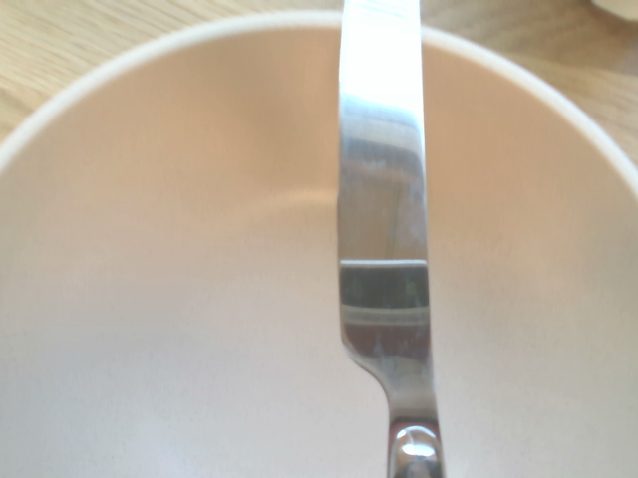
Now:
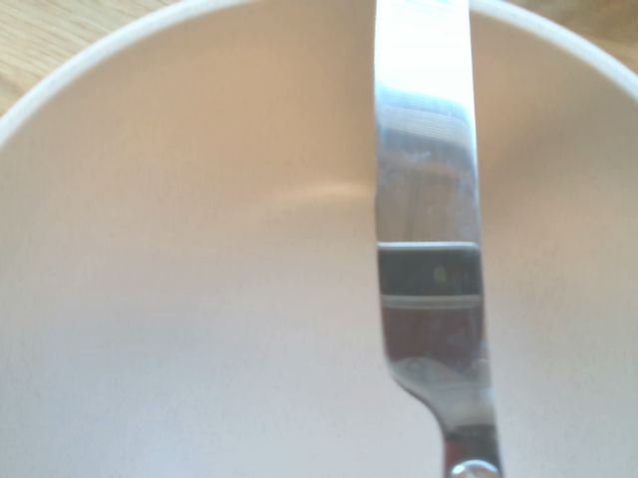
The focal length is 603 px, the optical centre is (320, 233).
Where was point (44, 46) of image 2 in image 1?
[46, 65]
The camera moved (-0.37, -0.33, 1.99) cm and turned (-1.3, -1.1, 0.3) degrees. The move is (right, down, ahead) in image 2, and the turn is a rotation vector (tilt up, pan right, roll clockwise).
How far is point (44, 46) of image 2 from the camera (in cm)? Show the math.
Same point in image 1: (46, 65)
Lens distortion: small
Without the rotation = (46, 65) rotated by (1.3, 1.1, -0.3) degrees = (57, 53)
Shift in x = 57 − 44 = 13 px
Pixels from centre = 57 − 320 = -263 px
Depth = (focal length × move right − pixels from centre × move ahead) ÷ shift = (603 × (-0.37) − (-263) × 1.99) ÷ 13 = (-223.11 − (-523.37)) ÷ 13 = 300.26 ÷ 13 = 23.1 cm
